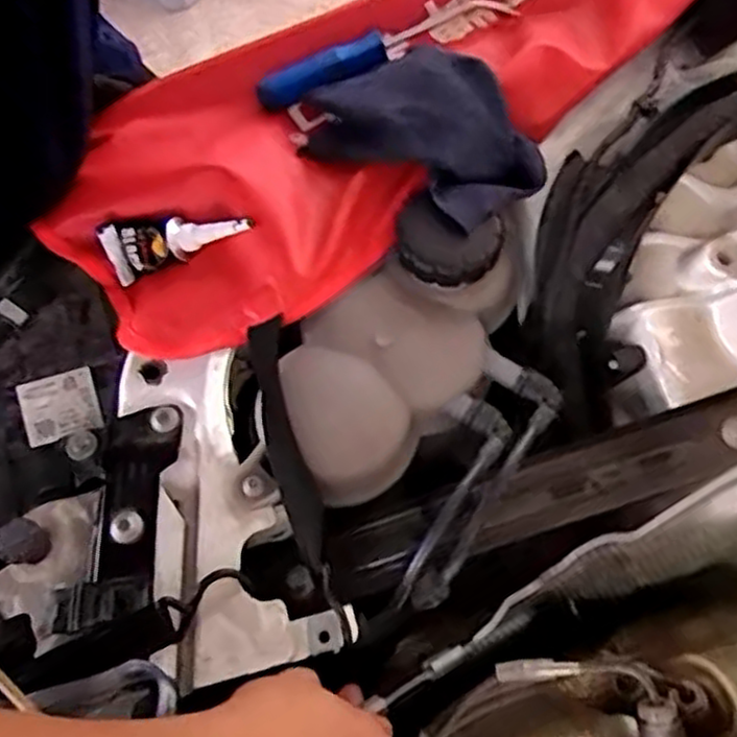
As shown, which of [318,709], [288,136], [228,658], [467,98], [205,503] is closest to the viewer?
[318,709]

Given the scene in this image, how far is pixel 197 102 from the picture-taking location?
0.581 meters

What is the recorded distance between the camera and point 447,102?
506mm

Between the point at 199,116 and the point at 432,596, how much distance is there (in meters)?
0.387

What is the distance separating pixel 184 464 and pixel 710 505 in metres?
0.296

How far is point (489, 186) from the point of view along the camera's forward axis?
496mm

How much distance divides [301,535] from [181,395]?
12.4 centimetres

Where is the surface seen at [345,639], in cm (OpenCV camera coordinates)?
(-1.3, 14.7, 41.4)

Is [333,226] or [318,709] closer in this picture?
[318,709]

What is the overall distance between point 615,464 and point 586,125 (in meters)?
0.248

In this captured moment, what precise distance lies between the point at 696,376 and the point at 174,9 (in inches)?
73.49

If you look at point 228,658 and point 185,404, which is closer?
point 228,658

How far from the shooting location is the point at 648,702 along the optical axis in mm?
384

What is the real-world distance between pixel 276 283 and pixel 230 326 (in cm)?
4.0

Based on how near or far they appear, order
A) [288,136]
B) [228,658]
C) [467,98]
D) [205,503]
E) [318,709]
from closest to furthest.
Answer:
1. [318,709]
2. [228,658]
3. [205,503]
4. [467,98]
5. [288,136]

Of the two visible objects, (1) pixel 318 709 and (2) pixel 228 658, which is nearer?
(1) pixel 318 709

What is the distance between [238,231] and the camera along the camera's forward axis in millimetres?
505

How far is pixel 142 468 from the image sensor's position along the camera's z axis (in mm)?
462

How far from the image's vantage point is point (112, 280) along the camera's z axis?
1.785 ft

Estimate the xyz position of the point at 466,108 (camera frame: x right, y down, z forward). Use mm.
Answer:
(65, -172, 506)

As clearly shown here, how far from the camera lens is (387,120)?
1.663 ft

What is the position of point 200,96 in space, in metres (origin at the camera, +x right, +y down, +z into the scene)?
(-0.128, -0.208, 0.583)

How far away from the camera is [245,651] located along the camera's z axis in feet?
1.365
